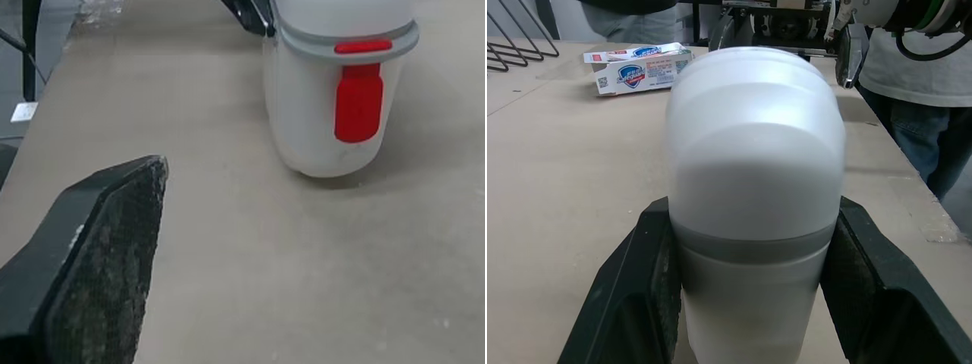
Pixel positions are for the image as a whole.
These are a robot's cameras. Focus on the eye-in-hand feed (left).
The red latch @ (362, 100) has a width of 0.014 m.
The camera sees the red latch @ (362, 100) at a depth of 0.159 m.
